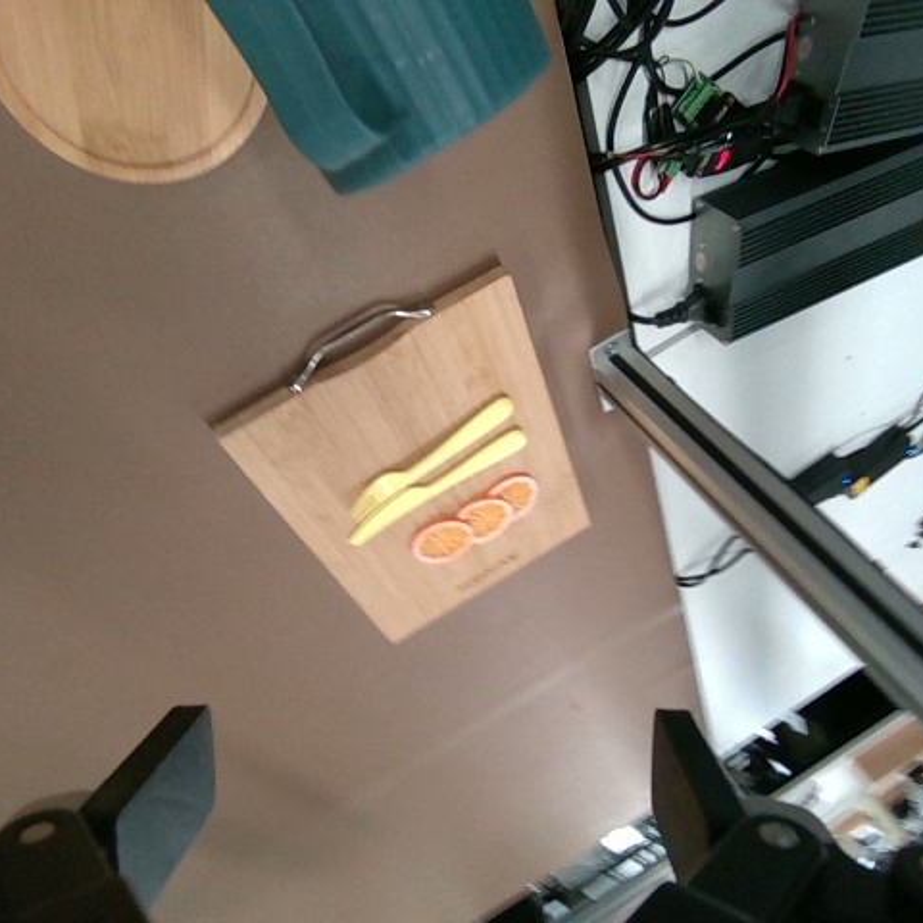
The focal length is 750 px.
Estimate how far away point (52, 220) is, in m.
0.404
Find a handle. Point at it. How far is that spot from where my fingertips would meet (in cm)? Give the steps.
Where the fingertips would meet: at (432, 751), depth ≈ 16.4 cm
Handle: at (500, 408), depth ≈ 61.0 cm
Ahead = object depth − fingertip depth = 61.0 − 16.4 = 44.6 cm
Right of the fingertips ≈ 2.8 cm
Down from the fingertips ≈ -11.2 cm
Straight-line distance = √(ahead² + right² + down²) = √(44.6² + 2.8² + (-11.2)²) = 46.1 cm
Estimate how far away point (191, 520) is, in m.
0.570
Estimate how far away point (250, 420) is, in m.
0.521
